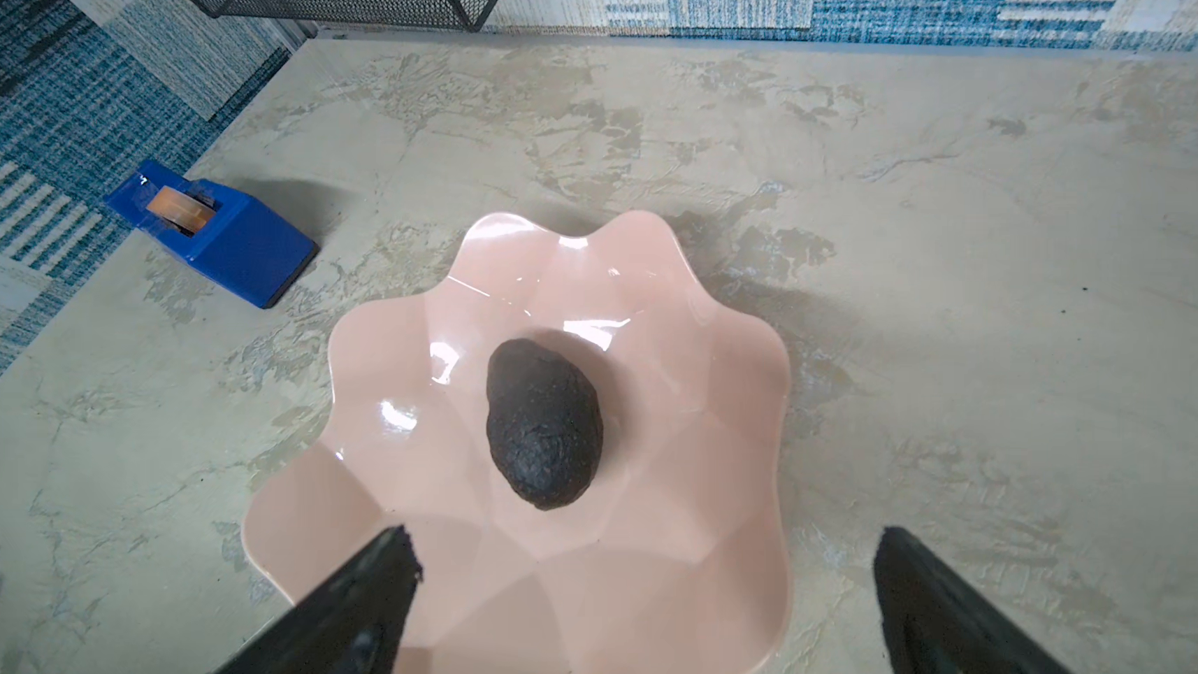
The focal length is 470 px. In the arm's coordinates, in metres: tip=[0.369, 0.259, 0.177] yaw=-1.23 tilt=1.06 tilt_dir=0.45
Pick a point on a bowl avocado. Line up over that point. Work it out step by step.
Bowl avocado: at (544, 422)
Where the gripper would land: (698, 591)
Gap right in the image: about -0.066 m
Gap up in the image: about 0.064 m
Image right, in the arm's axes = (cos(yaw), sin(yaw)) = (cos(-1.23), sin(-1.23)) = (0.334, -0.942)
Image up, in the arm's axes = (-sin(yaw), cos(yaw)) = (0.942, 0.334)
Move = gap right * image right + gap up * image up = -0.066 * (0.334, -0.942) + 0.064 * (0.942, 0.334) = (0.038, 0.084) m
Target = tip + move = (0.369, 0.259) + (0.038, 0.084) = (0.407, 0.343) m
Distance to move = sqrt(0.038^2 + 0.084^2) = 0.092 m
Lined up before the move (within 0.02 m)? 0.092 >= 0.02, so no
